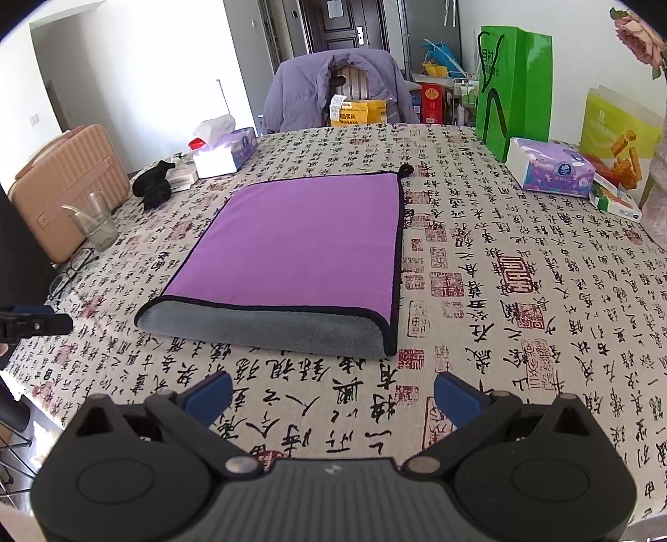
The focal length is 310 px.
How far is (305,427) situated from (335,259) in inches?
7.69

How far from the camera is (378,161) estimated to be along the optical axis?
531mm

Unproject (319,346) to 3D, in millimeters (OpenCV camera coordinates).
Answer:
(-14, 41, 274)

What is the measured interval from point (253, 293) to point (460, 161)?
17.33 inches

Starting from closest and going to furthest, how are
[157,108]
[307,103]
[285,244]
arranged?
[285,244] → [307,103] → [157,108]

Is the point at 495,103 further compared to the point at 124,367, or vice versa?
the point at 495,103

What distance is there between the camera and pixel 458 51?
6.758ft

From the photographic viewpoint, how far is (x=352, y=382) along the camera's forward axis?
10.16 inches

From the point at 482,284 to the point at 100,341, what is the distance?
48.7cm

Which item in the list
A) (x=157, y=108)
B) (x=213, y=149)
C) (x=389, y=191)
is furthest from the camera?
(x=157, y=108)

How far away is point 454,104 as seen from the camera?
5.530 ft

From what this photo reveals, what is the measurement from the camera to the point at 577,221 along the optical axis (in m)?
0.35

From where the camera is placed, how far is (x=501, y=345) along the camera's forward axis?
25.4 cm

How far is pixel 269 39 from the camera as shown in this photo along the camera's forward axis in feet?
8.55

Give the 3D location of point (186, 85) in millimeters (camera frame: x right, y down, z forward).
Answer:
(-1487, -2145, 2284)

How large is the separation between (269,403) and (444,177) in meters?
0.43

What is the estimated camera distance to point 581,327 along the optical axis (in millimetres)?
245

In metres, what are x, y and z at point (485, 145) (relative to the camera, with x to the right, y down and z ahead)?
(0.322, -0.330, 0.547)

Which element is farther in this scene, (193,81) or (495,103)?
(193,81)

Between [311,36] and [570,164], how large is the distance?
4.90 metres

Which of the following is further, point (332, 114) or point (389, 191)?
point (332, 114)

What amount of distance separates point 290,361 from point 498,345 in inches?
7.61

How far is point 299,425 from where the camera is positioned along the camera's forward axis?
238mm
